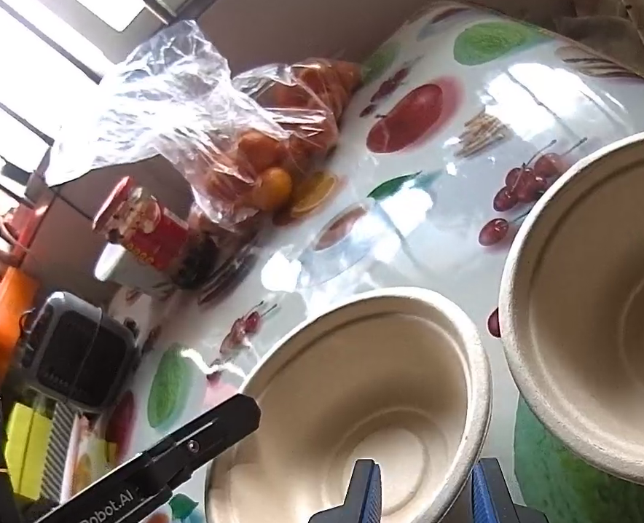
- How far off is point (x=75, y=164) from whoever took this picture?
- 18.7 inches
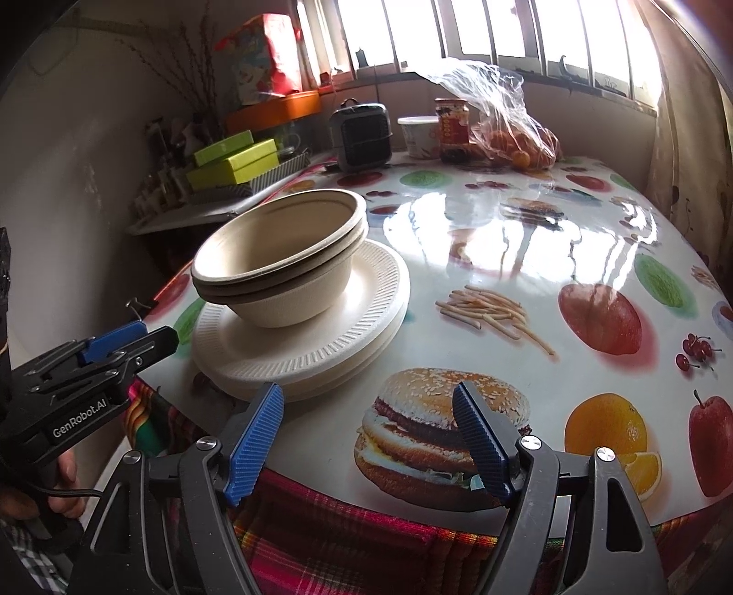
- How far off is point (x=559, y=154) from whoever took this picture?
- 17.6 inches
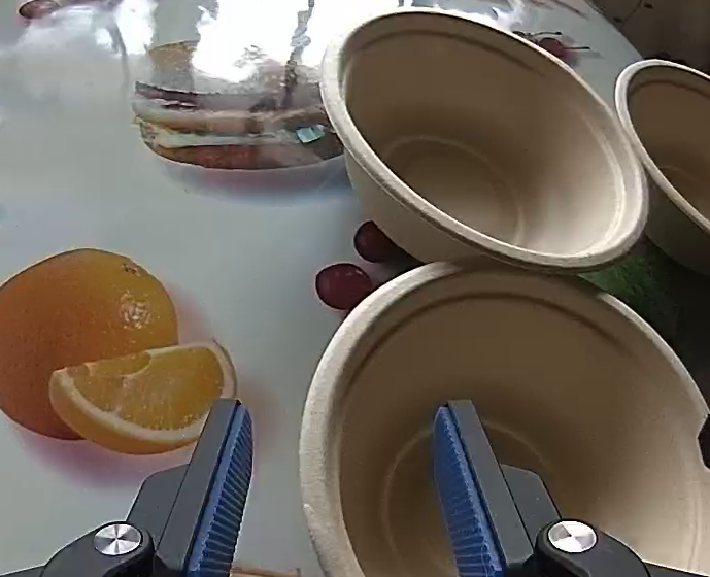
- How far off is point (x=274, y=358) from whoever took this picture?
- 7.7 inches
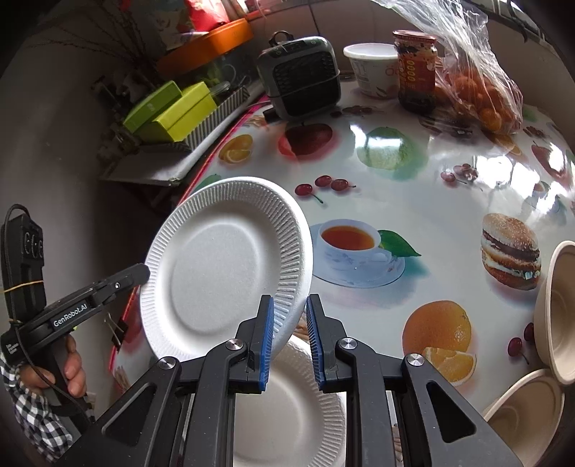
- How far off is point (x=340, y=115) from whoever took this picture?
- 11.9 inches
